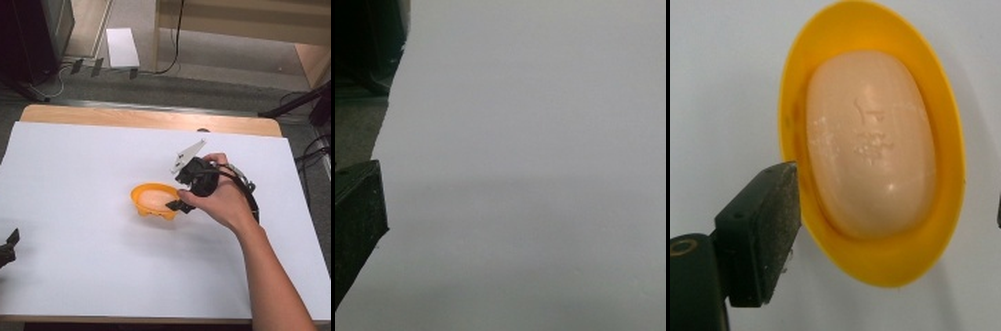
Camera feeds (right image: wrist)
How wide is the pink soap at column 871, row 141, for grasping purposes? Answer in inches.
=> 2.2in
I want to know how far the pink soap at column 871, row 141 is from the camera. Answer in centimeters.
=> 12.5cm
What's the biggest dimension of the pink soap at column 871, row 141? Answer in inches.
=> 3.5in
